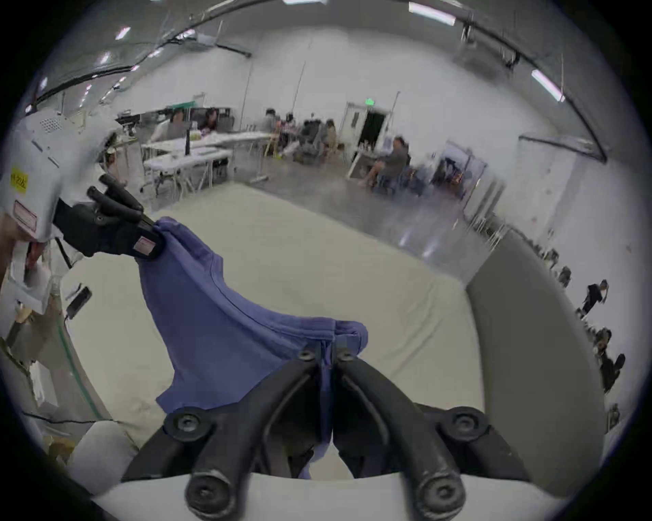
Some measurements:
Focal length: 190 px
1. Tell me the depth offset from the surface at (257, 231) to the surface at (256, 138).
about 1.04m
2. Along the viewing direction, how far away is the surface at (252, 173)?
about 3.05m
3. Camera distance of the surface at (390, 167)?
about 3.39m
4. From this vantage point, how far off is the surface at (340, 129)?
about 5.70m
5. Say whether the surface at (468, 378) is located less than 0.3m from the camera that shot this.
no
